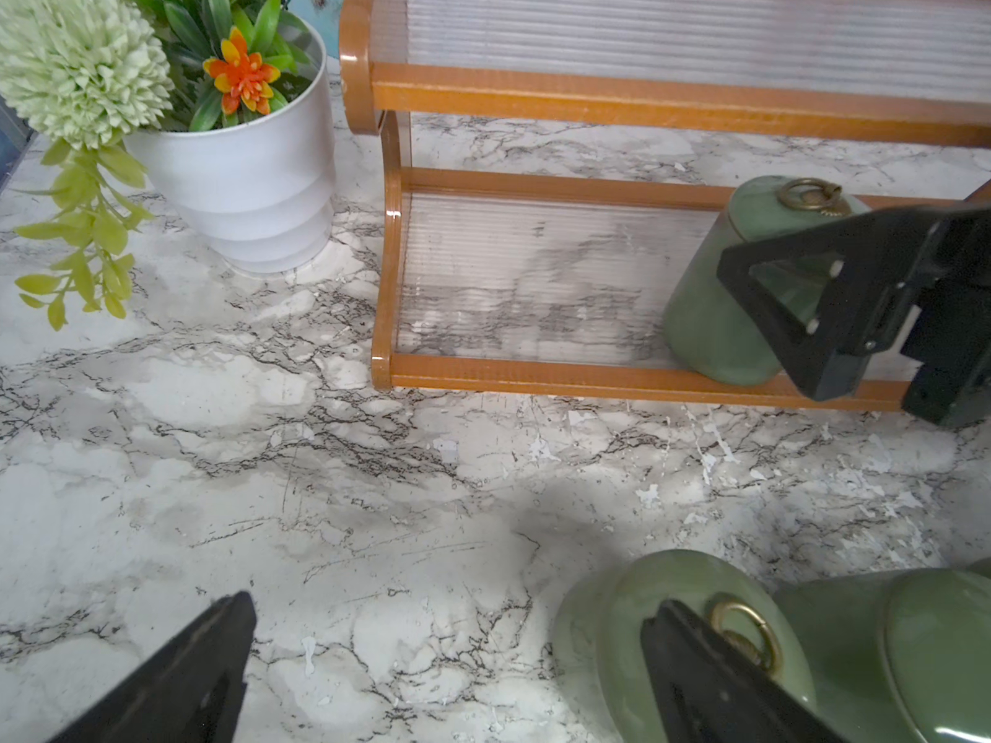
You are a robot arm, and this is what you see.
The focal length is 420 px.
Hand cam up/down from the tool axis for the canister at (x=713, y=302) = Up
the canister at (x=713, y=302) approach depth from the jaw tips = 16.3 cm
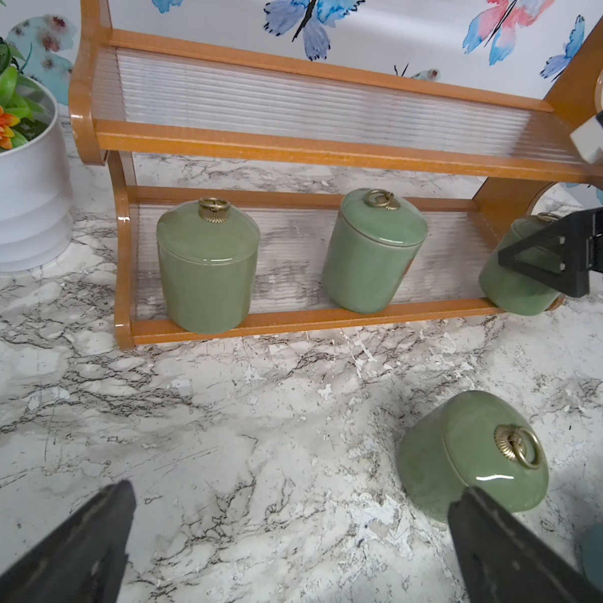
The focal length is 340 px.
the tilted green canister at (x=516, y=281) approach depth from the jaw tips = 25.4 cm
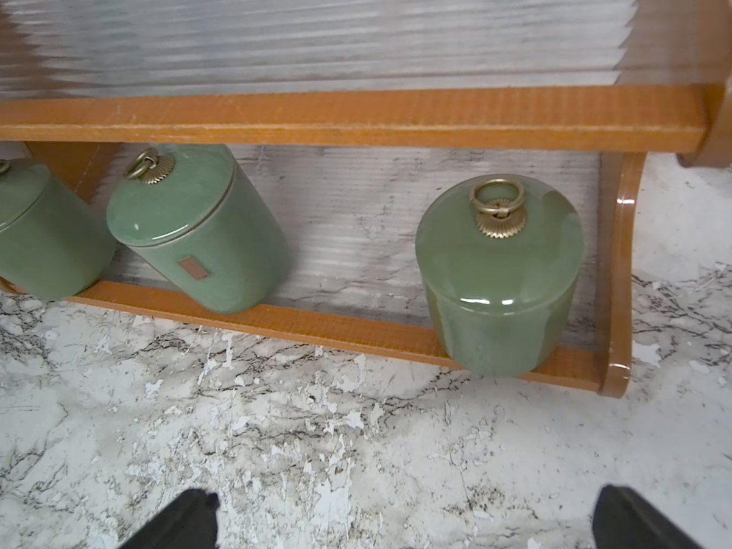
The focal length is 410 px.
the bottom-tier canister approach depth from the jaw tips = 9.4 cm
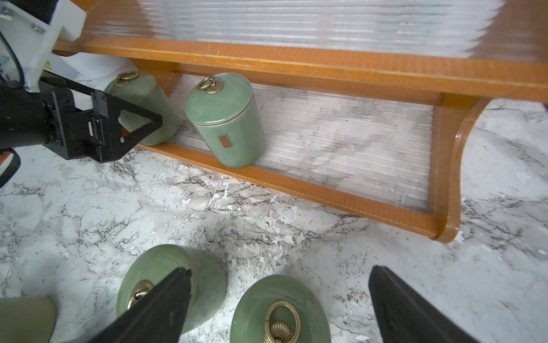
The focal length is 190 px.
the sage green tea canister at (x=225, y=118) approach depth from the jaw tips = 13.5 cm
